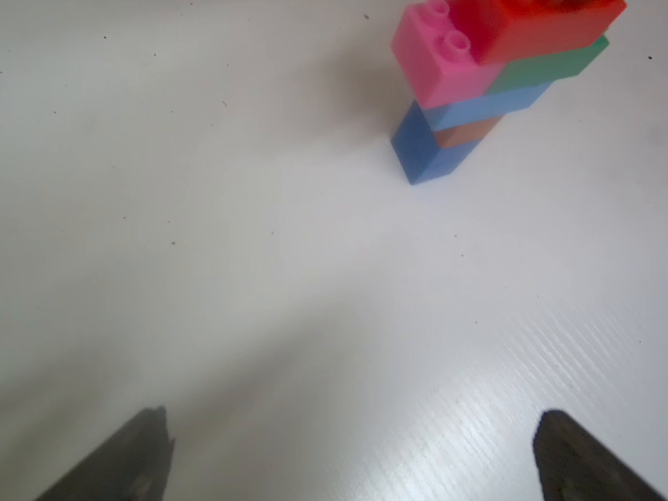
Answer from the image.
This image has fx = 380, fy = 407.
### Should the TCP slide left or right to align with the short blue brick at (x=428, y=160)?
right

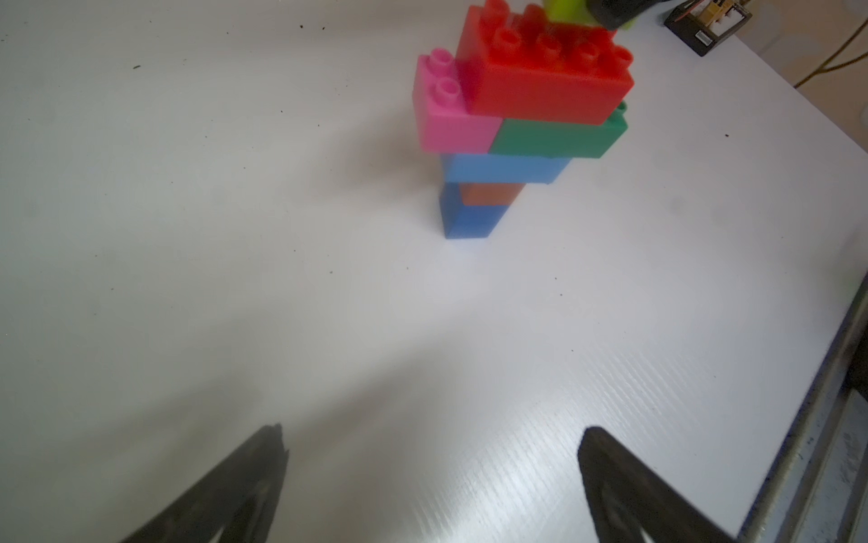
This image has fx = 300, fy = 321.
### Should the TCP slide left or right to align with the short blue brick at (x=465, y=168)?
right

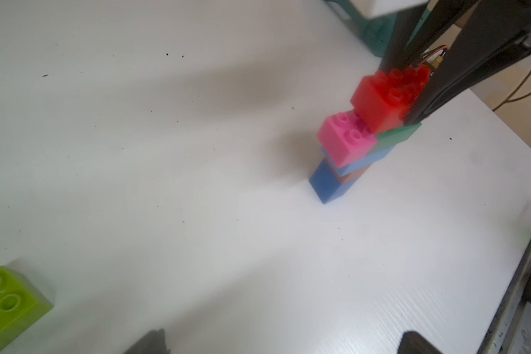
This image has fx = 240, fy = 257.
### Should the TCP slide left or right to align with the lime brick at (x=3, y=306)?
left

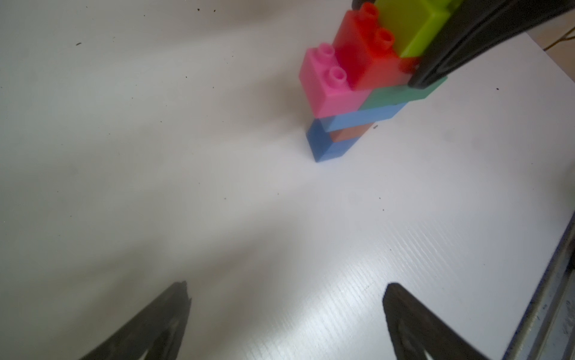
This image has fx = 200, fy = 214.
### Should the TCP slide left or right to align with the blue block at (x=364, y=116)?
right

